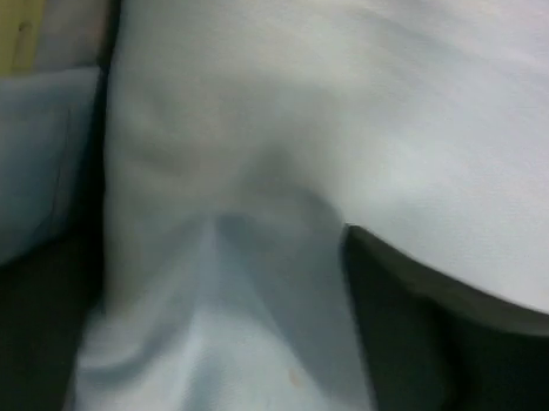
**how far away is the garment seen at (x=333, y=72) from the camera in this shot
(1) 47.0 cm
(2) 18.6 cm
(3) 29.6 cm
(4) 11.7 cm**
4

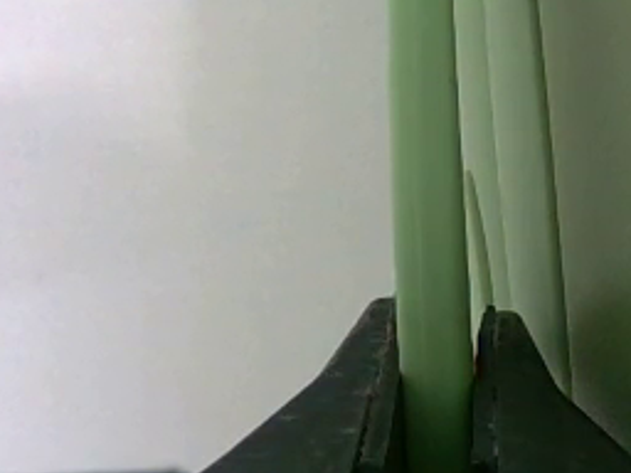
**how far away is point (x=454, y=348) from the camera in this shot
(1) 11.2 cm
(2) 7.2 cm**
1

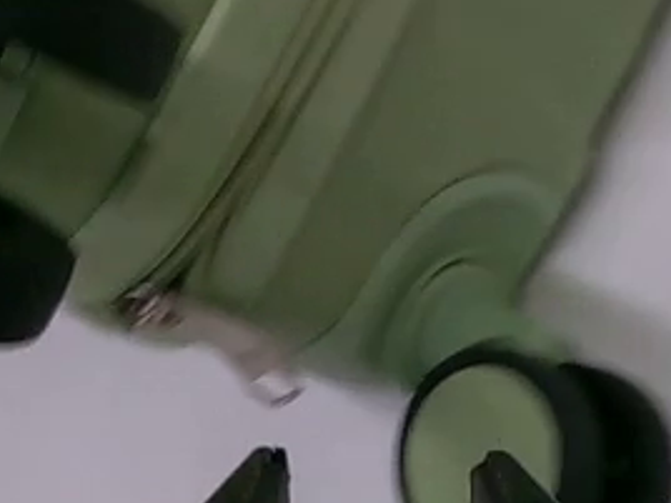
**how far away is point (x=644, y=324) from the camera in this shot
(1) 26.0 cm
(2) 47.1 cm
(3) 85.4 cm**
1

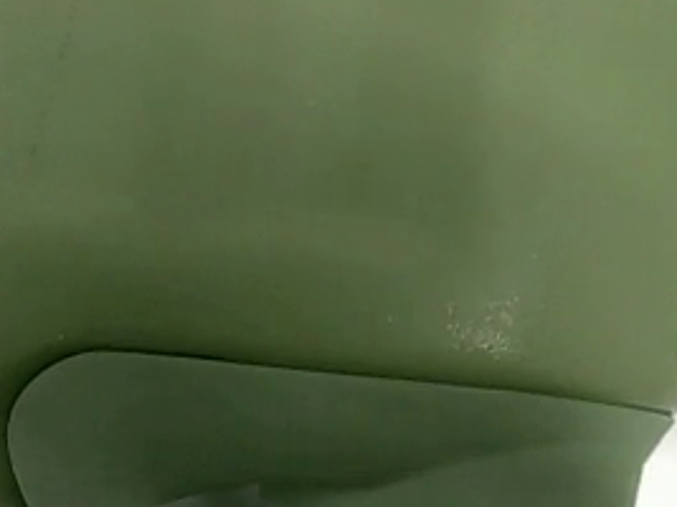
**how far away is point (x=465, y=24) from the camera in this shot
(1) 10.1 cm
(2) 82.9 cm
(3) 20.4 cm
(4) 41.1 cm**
1

